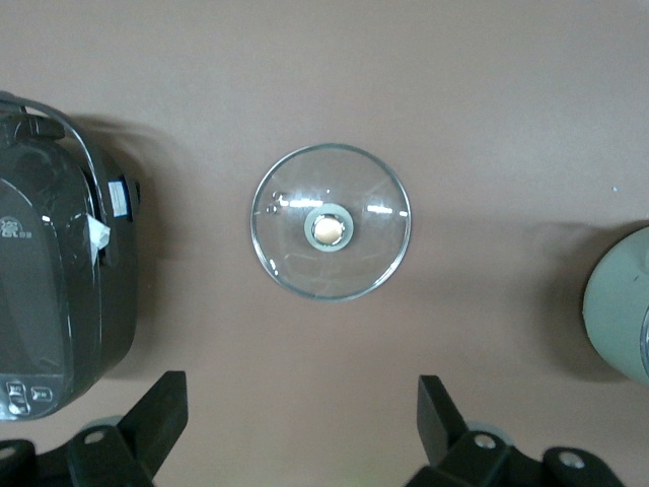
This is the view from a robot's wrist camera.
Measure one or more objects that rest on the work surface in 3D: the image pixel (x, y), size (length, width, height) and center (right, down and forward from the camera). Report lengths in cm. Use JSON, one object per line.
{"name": "clear glass lid", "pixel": [332, 222], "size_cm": [23.6, 23.1, 5.3], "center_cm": [0.9, -2.4, 57.4]}

